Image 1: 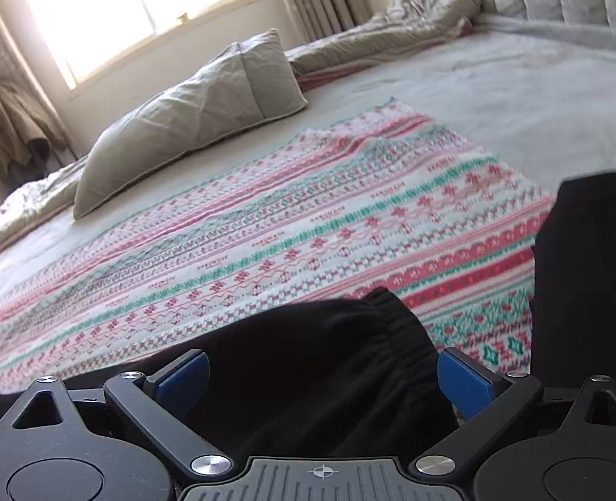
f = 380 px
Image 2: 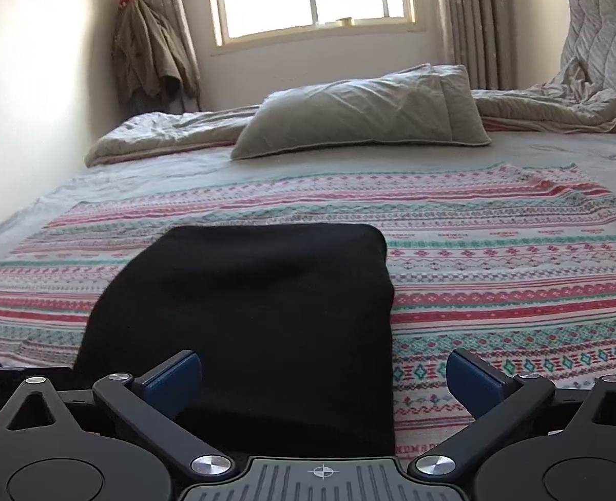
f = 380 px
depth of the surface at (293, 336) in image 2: 26 cm
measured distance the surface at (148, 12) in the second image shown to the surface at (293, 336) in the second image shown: 257 cm
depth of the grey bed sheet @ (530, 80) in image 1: 50 cm
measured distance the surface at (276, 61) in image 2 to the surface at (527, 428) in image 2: 266 cm
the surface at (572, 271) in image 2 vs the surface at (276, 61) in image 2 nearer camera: the surface at (572, 271) in image 2
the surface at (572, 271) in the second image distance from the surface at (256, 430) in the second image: 36 cm
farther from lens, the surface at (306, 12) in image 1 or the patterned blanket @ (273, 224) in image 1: the surface at (306, 12) in image 1
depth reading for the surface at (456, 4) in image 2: 192 cm
